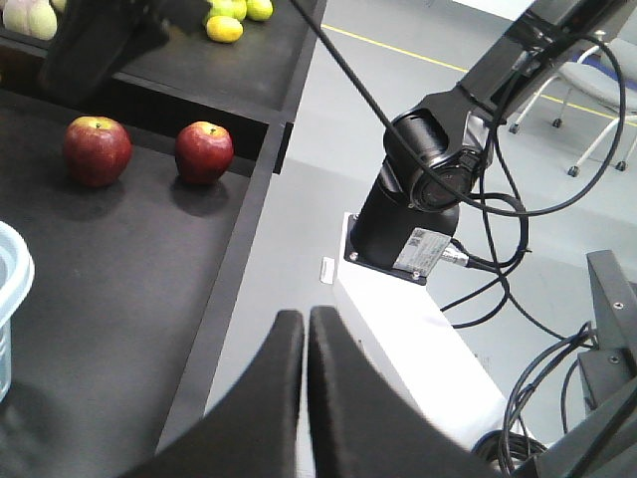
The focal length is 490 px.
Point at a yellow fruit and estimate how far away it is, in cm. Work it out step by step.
Position in the image: (222, 29)
Edges: (206, 29), (242, 29)
Apparent size = 242 - 206 = 36 px
Real size: about 7.7 cm
Depth = focal length * real size / apparent size = 490 * 7.7 / 36 = 104.8 cm
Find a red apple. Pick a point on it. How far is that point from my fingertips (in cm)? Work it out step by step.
Where the fingertips would meet: pixel (310, 342), depth: about 12.0 cm
Red apple: pixel (98, 148), depth: about 58.2 cm
Forward = object depth - fingertip depth = 58.2 - 12.0 = 46.2 cm
Right of the fingertips: about -25.0 cm
Down from the fingertips: about -11.4 cm
Total distance = sqrt(forward^2 + right^2 + down^2) = sqrt(46.2^2 + (-25.0)^2 + (-11.4)^2) = 53.8 cm
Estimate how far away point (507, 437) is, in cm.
37.3
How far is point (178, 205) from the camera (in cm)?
64.4
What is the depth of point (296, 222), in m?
1.812
